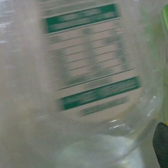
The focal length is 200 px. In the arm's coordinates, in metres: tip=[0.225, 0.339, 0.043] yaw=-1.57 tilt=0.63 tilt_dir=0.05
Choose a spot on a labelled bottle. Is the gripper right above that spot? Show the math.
Labelled bottle: at (88, 63)
Spot straight below the gripper: (65, 124)
Offset right in the picture ≈ 0.015 m
Offset up in the picture ≈ 0.037 m
Picture right, in the arm's axes = (cos(yaw), sin(yaw)) = (cos(-1.57), sin(-1.57)) = (0.001, -1.000)
Picture up, in the arm's axes = (-sin(yaw), cos(yaw)) = (1.000, 0.001)
Move = offset right * picture right + offset up * picture up = 0.015 * (0.001, -1.000) + 0.037 * (1.000, 0.001) = (0.037, -0.015) m
Target = tip + move = (0.225, 0.339) + (0.037, -0.015) = (0.262, 0.324) m
Distance to move = sqrt(0.037^2 + (-0.015)^2) = 0.040 m
Lined up (within 0.02 m)? 0.040 >= 0.02, so no
